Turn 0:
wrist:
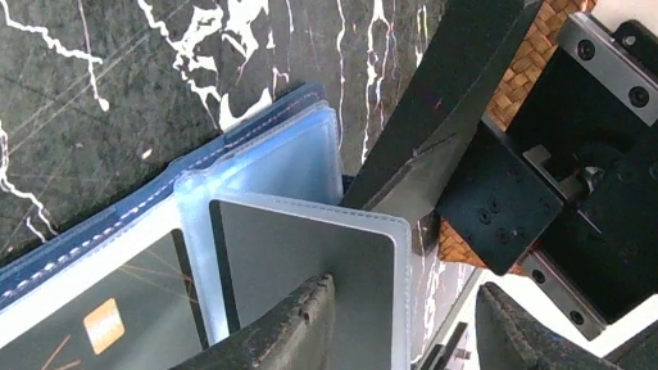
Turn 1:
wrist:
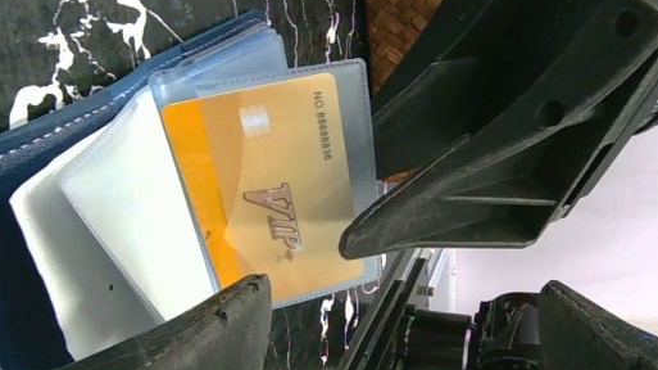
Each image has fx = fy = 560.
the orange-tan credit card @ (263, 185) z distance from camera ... 187 millimetres
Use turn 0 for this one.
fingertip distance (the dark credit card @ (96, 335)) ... 73 millimetres
